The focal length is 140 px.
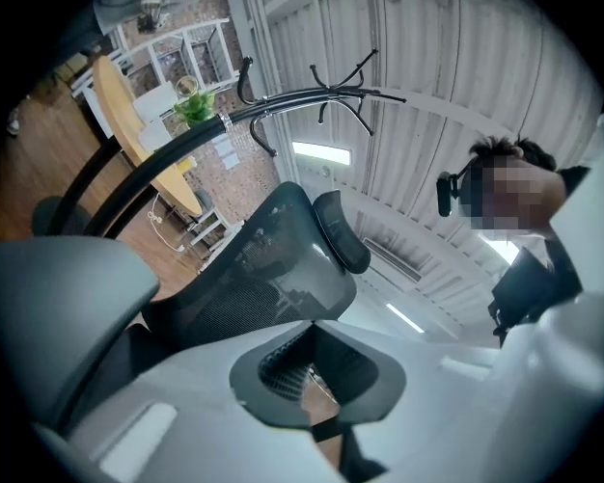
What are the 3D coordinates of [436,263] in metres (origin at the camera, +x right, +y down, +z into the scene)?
(2.295, 0.370, 1.918)

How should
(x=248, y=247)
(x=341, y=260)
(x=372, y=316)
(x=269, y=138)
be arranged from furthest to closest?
(x=372, y=316) > (x=269, y=138) > (x=341, y=260) > (x=248, y=247)

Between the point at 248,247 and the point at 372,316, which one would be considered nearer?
the point at 248,247

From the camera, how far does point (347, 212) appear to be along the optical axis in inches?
118.40

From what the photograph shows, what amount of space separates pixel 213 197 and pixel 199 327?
291.5cm

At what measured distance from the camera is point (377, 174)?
6.405ft

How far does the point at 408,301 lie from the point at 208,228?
4.383m

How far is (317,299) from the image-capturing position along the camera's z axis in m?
0.437

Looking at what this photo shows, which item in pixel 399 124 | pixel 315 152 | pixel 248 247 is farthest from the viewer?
pixel 315 152

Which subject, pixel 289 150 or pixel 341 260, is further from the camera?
pixel 289 150

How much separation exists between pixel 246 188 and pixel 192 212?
267.3 centimetres

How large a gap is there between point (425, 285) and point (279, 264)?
3.390 metres

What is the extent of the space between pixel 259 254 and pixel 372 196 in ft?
8.171

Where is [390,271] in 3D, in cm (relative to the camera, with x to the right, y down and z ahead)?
(169.7, 57.4, 249.9)

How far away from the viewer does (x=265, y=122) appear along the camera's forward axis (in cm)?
233.6

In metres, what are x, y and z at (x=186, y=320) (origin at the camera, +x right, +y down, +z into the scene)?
(-0.237, 0.159, 0.231)

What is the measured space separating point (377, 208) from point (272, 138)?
2.433 metres

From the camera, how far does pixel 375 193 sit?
7.219ft

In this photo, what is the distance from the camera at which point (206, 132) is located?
24.4 cm

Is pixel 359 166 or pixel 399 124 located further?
pixel 359 166

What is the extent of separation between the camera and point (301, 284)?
40.5 cm

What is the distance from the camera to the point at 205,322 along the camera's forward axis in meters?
0.246

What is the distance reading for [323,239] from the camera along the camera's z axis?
1.519ft
